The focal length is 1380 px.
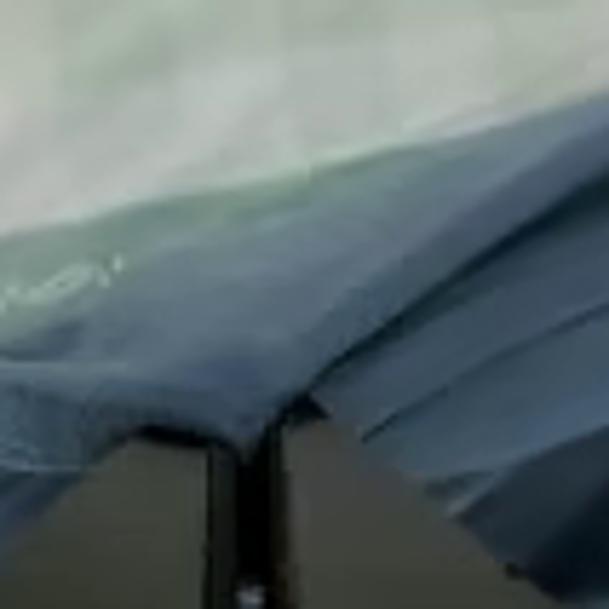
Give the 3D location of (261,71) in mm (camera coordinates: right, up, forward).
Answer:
(-14, 76, 448)

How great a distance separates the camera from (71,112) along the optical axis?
42.6 cm

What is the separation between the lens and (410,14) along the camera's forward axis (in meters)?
0.467

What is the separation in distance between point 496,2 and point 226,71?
0.104 m

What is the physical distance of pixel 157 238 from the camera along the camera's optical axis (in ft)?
1.444

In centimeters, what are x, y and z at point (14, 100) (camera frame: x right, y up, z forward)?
(-8.9, 6.3, 41.8)

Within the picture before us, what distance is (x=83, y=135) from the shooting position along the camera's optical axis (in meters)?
0.428

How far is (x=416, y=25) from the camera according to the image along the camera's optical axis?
0.469 metres

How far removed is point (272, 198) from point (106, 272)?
0.200 feet

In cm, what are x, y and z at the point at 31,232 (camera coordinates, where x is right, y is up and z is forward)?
(-8.4, 2.2, 42.4)

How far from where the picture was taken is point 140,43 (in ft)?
1.417

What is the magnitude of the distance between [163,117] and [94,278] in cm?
5.6

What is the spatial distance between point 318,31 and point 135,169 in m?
0.078

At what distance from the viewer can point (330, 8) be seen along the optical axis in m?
0.456

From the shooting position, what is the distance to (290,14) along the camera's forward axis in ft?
1.478

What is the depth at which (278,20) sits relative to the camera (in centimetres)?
44.9

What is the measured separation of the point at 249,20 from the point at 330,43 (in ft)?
0.096

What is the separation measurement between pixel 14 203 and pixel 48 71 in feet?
0.139
